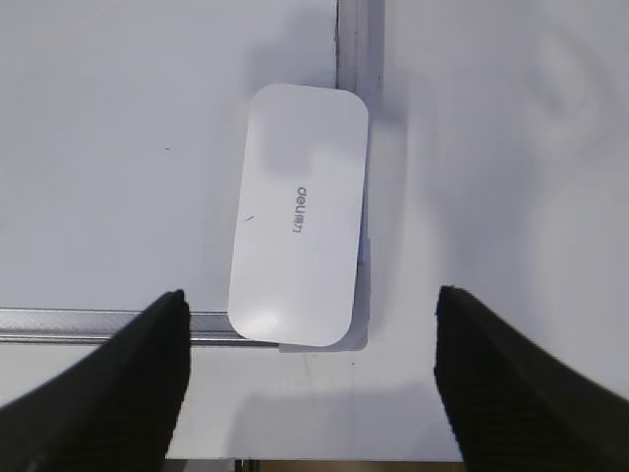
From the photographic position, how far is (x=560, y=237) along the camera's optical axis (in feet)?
0.961

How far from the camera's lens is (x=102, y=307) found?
0.262 metres

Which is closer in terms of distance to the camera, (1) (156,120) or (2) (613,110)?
(1) (156,120)

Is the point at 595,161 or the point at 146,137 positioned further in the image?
the point at 595,161

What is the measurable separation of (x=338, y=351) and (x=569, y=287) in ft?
0.473

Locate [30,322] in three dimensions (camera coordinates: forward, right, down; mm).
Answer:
(259, -152, 56)

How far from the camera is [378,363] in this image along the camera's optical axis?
27.9cm

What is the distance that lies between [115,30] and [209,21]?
0.053 meters

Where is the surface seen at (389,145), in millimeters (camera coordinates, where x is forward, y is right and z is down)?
(288, 44, -43)

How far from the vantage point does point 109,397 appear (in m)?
0.076

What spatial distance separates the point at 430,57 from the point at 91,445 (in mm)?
278

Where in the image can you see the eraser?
(300, 211)

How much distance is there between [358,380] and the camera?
278 mm

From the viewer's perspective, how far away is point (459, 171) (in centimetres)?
29.0

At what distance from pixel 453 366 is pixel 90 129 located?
23.8cm

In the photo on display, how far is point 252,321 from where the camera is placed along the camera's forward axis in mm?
238

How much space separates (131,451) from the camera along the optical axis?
85 mm
